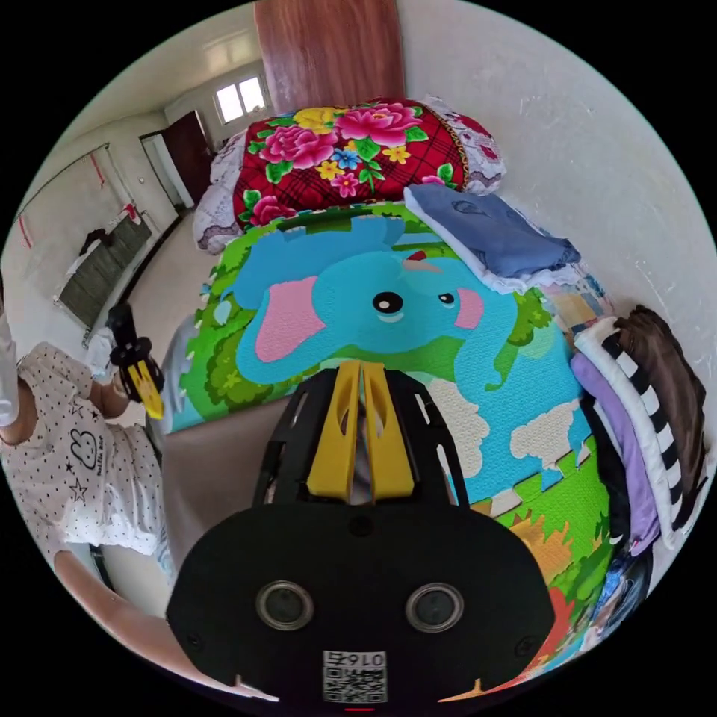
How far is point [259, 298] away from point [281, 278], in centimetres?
8.0
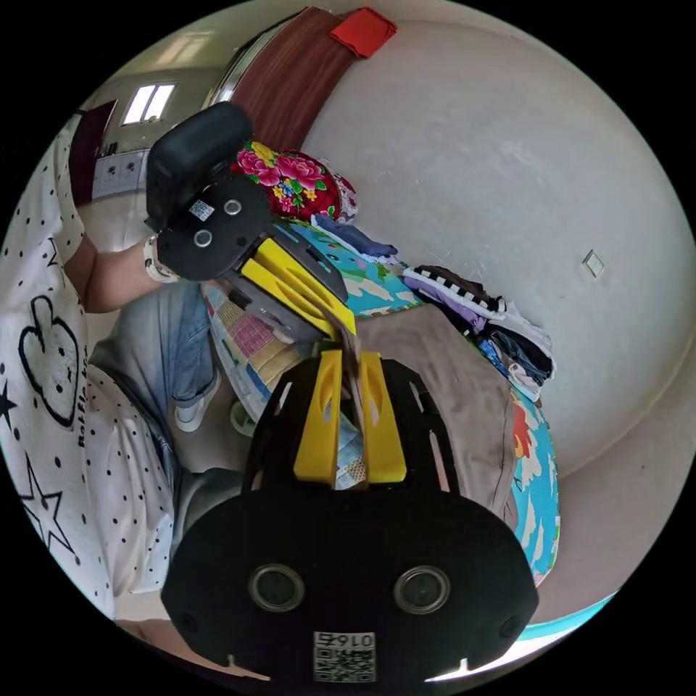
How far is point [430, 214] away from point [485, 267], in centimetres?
57.5
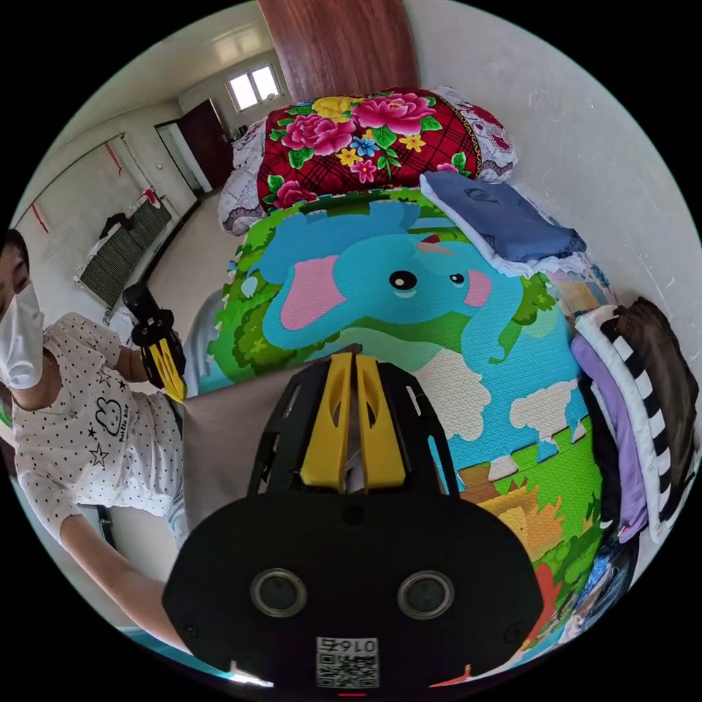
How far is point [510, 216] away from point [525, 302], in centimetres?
32.1
